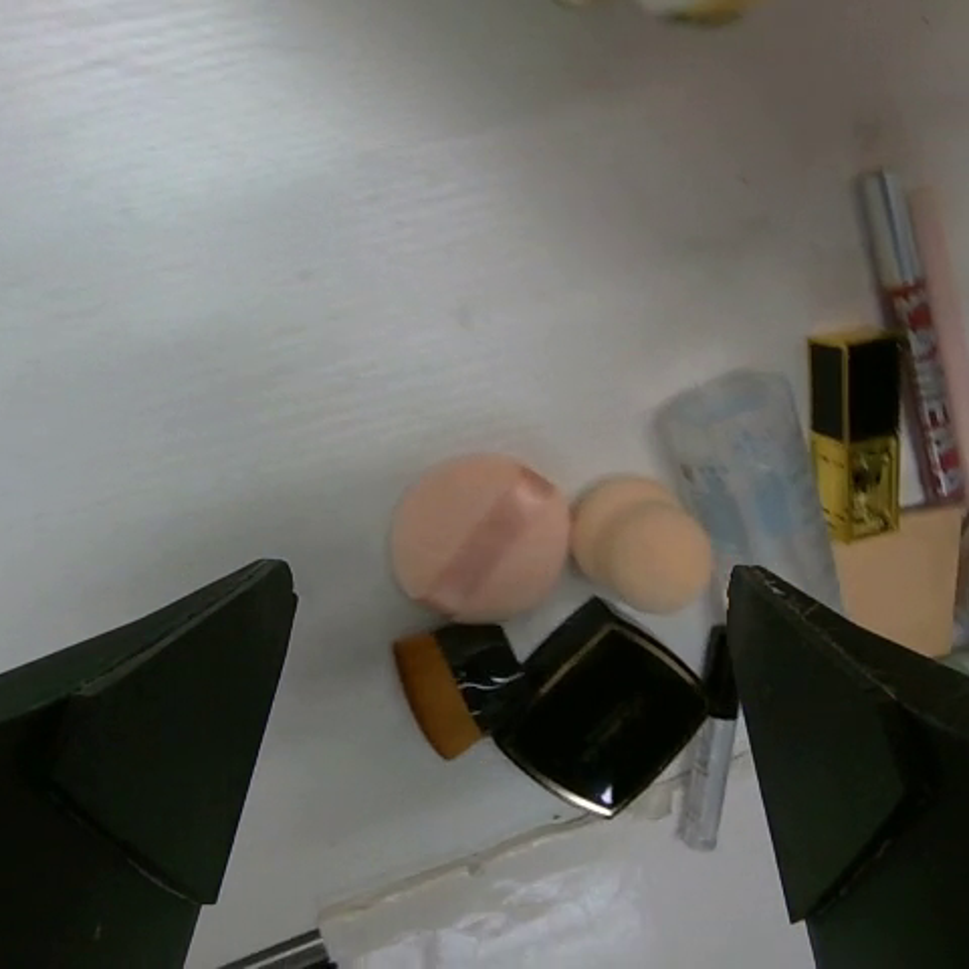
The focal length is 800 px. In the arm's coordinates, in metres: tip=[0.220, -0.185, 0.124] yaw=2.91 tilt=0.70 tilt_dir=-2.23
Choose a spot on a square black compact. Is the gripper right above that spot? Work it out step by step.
Square black compact: pixel (614, 711)
Where the gripper would land: (406, 459)
Offset right in the image ≈ 0.067 m
Offset up in the image ≈ -0.092 m
Image right, in the arm's axes = (cos(yaw), sin(yaw)) = (cos(2.91), sin(2.91)) = (-0.973, 0.230)
Image up, in the arm's axes = (-sin(yaw), cos(yaw)) = (-0.230, -0.973)
Move = offset right · image right + offset up · image up = 0.067 · (-0.973, 0.230) + (-0.092) · (-0.230, -0.973) = (-0.044, 0.105) m
Goal = tip + move = (0.220, -0.185) + (-0.044, 0.105) = (0.176, -0.080) m
Length of the move = √((-0.044)² + 0.105²) = 0.114 m
Lined up (within 0.02 m)? 0.114 ≥ 0.02, so no
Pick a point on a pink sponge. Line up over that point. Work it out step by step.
Pink sponge: pixel (479, 525)
Where the gripper would land: (406, 459)
Offset right in the image ≈ 0.022 m
Offset up in the image ≈ -0.022 m
Image right, in the arm's axes = (cos(yaw), sin(yaw)) = (cos(2.91), sin(2.91)) = (-0.973, 0.230)
Image up, in the arm's axes = (-sin(yaw), cos(yaw)) = (-0.230, -0.973)
Move = offset right · image right + offset up · image up = 0.022 · (-0.973, 0.230) + (-0.022) · (-0.230, -0.973) = (-0.016, 0.026) m
Goal = tip + move = (0.220, -0.185) + (-0.016, 0.026) = (0.204, -0.159) m
Length of the move = √((-0.016)² + 0.026²) = 0.031 m
Already lined up (within 0.02 m)? 0.031 ≥ 0.02, so no
